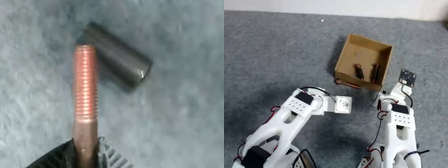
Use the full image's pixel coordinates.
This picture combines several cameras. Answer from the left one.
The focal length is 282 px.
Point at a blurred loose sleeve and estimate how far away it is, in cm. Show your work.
Pixel: (117, 62)
Edge pixels: (79, 37), (144, 80)
Span in pixels = √((144 − 79)² + (80 − 37)²) = 78 px
True span ≈ 3.9 cm
Depth = focal length × true span ÷ span in pixels = 282 × 3.9 ÷ 78 = 14.1 cm
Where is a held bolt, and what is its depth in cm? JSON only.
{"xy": [84, 91], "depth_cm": 12.4}
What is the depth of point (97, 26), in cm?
13.6
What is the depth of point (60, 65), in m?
0.154
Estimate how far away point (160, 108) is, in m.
0.140
